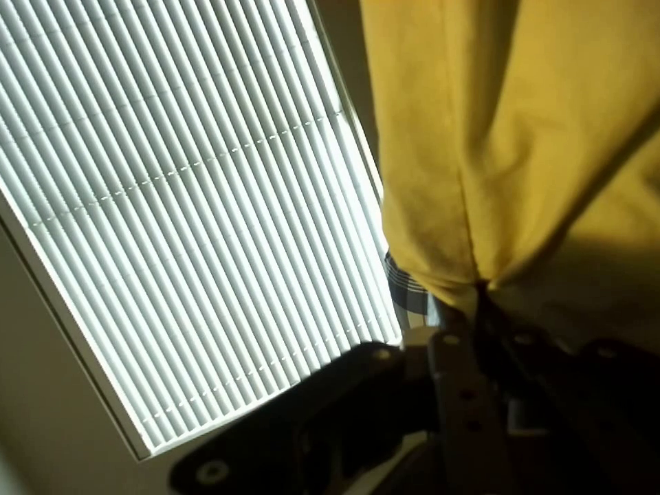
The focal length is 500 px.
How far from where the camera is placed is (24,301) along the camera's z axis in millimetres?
1648

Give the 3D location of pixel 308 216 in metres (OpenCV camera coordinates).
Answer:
(-0.074, -0.108, 1.799)

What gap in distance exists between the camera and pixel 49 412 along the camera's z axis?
5.762 ft

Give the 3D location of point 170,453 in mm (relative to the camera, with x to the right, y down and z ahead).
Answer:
(-579, 756, 1900)

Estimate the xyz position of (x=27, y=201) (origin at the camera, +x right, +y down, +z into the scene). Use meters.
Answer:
(-0.890, -0.135, 1.579)

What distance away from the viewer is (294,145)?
172.1 cm

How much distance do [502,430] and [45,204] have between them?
5.749 ft

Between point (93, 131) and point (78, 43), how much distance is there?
0.802ft

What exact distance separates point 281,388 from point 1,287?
972 millimetres

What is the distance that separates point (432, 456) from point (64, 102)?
1.71 m

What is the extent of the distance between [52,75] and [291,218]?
2.645 ft

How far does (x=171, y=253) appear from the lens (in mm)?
1718

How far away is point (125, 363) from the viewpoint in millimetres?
1777

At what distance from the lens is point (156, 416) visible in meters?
1.86

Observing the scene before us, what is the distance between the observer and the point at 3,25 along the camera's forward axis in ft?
4.78

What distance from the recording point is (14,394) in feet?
5.63

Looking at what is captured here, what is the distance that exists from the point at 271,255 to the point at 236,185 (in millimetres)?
270

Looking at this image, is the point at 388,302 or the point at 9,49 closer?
the point at 9,49

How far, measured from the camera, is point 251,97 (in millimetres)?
1651
